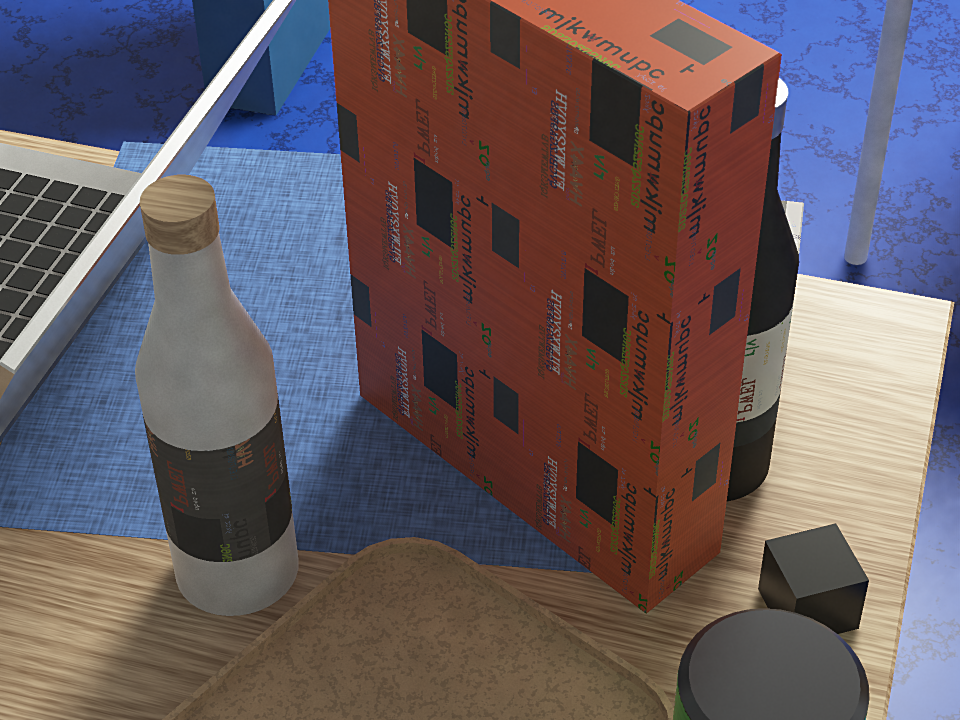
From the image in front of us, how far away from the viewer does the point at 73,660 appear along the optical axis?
0.85 metres

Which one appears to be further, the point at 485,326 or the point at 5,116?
the point at 5,116

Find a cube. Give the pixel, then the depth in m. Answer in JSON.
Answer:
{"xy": [814, 577], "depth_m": 0.840}

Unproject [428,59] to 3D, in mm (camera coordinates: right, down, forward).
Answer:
(-22, -126, 771)

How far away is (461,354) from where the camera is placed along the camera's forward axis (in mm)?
875

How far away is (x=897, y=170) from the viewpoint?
92.27 inches

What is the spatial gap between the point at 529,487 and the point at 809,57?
175.6cm

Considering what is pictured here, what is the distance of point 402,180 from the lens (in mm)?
835

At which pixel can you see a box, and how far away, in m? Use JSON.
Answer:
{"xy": [560, 256], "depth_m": 0.772}

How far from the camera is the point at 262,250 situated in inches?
41.87

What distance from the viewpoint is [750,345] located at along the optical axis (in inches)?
33.32

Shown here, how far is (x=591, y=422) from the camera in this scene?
820 millimetres

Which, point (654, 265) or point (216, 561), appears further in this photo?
point (216, 561)

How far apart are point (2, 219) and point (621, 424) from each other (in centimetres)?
44.4

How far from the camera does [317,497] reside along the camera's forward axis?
3.037 ft

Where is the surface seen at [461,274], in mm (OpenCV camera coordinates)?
(-8, -39, 838)

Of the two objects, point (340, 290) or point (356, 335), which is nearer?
point (356, 335)

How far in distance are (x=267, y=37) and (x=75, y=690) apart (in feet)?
1.11

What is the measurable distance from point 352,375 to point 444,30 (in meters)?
0.28
